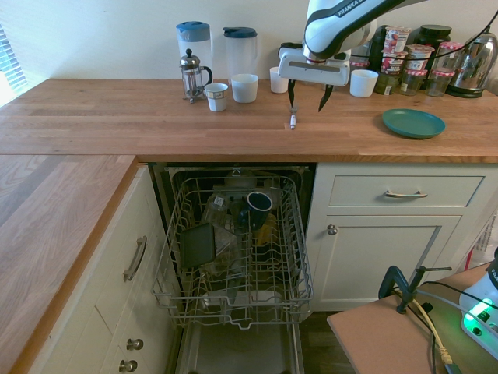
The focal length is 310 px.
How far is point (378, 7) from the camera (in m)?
0.560
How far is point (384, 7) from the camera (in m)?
0.556
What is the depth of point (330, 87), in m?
0.896
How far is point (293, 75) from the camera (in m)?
0.885
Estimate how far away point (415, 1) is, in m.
0.550
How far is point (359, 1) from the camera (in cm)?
57.8
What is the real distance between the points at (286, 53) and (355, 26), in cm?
26.8
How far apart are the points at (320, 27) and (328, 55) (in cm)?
6.1
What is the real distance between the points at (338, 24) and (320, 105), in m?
0.330
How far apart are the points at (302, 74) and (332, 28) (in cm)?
24.3
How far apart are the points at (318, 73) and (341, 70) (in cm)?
6.3
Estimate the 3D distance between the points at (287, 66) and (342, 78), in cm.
15.7
